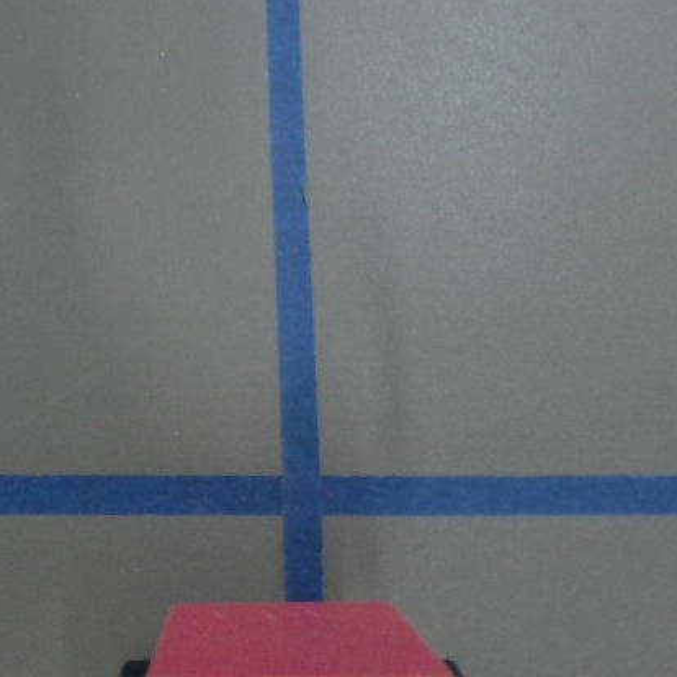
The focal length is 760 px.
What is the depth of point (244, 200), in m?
0.218
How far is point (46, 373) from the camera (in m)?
0.207
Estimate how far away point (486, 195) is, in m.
0.218
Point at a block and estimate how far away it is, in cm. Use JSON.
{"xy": [301, 641], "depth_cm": 14.6}
